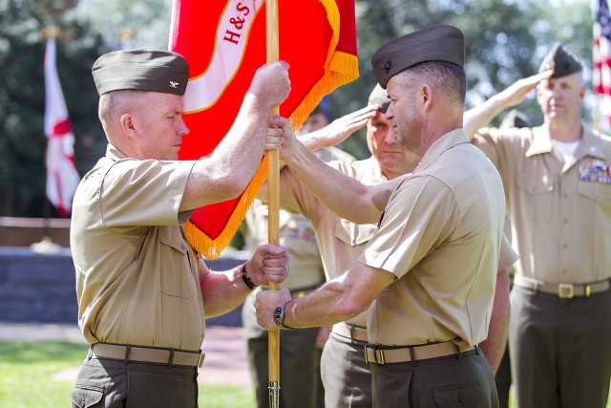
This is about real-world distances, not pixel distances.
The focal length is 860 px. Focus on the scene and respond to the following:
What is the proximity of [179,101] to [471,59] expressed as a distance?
1188 inches

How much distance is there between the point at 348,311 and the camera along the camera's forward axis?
344 cm

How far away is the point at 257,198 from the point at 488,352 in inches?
59.7

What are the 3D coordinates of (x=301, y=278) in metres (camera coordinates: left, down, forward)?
(0.03, 0.57, 6.59)

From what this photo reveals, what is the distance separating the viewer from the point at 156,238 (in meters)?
3.60

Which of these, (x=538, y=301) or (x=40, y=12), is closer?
(x=538, y=301)

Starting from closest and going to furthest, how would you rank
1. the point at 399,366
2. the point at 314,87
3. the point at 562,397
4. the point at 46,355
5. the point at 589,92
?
1. the point at 399,366
2. the point at 314,87
3. the point at 562,397
4. the point at 46,355
5. the point at 589,92

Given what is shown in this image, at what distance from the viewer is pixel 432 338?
3.43 metres

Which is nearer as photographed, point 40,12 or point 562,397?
point 562,397

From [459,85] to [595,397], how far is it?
9.80ft

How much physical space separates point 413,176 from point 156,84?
117 centimetres

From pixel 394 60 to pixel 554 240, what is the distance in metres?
2.72

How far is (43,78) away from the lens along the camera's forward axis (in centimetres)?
2862

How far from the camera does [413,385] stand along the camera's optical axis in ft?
11.4

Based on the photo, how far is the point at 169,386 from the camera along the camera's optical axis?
3553 mm

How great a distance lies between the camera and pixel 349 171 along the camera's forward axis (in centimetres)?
488

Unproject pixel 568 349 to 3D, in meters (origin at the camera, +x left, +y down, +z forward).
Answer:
(-1.76, 0.97, 5.75)

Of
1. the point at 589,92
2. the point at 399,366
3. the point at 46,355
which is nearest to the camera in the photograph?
the point at 399,366

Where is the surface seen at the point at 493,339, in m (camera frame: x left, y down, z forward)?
(-1.00, 0.72, 4.59)

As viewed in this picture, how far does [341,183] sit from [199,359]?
1.09 metres

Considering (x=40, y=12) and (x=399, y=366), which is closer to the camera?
(x=399, y=366)

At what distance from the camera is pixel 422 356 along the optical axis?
3.46 m

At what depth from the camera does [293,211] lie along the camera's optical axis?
484cm
